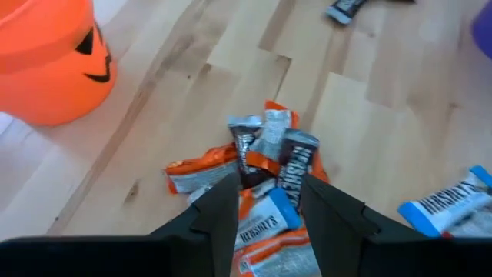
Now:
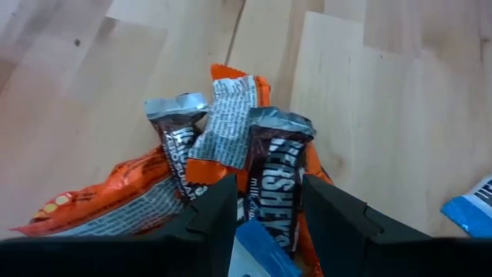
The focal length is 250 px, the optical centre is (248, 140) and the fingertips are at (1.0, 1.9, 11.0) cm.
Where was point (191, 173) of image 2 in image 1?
[249, 159]
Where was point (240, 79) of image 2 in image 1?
[282, 111]
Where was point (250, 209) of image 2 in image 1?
[278, 183]
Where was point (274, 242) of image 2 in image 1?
[289, 203]
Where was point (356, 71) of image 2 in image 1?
[356, 114]
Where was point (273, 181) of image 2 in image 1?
[293, 169]
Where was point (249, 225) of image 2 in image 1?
[277, 190]
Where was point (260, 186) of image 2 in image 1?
[285, 170]
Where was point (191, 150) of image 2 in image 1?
[250, 146]
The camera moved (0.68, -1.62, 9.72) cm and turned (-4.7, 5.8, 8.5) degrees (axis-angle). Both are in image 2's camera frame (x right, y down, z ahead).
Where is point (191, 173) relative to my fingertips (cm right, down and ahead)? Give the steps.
Same point in image 1: (249, 159)
Lens distortion: small
Without the rotation = (249, 159) rotated by (4.7, -5.8, -8.5) degrees = (225, 140)
Disparity in x = 225 - 191 = 34 px
Pixels from centre = 225 - 248 = -23 px
Depth = (focal length · move right - pixels from centre · move ahead) / disparity = (250 · 0.68 - (-23) · 9.72) / 34 = (170 - (-223.56)) / 34 = 393.56 / 34 = 11.6 cm
Right of the camera = (x - centre x) · depth / focal length = (191 - 248) · 11.6 / 250 = -2.6 cm
Down from the camera = (y - centre y) · depth / focal length = (173 - 140) · 11.6 / 250 = 1.5 cm
Offset = (right, down, depth) - fingertips = (-2.6, 1.5, 11.6) - (1.0, 1.9, 11.0) = (-3.6, -0.4, 0.6) cm
Would the fingertips close on that exact spot? maybe
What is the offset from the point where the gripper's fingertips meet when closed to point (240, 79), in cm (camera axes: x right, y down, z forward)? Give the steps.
Same point in image 1: (282, 111)
Lens distortion: small
Without the rotation = (282, 111) rotated by (4.7, -5.8, -8.5) degrees = (251, 87)
Disparity in x = 251 - 240 = 11 px
Pixels from centre = 251 - 248 = 3 px
Depth = (focal length · move right - pixels from centre · move ahead) / disparity = (250 · 0.68 - 3 · 9.72) / 11 = (170 - 29.16) / 11 = 140.84 / 11 = 12.8 cm
Right of the camera = (x - centre x) · depth / focal length = (240 - 248) · 12.8 / 250 = -0.4 cm
Down from the camera = (y - centre y) · depth / focal length = (79 - 140) · 12.8 / 250 = -3.1 cm
Offset = (right, down, depth) - fingertips = (-0.4, -3.1, 12.8) - (1.0, 1.9, 11.0) = (-1.4, -5.0, 1.8) cm
Would the fingertips close on that exact spot? no
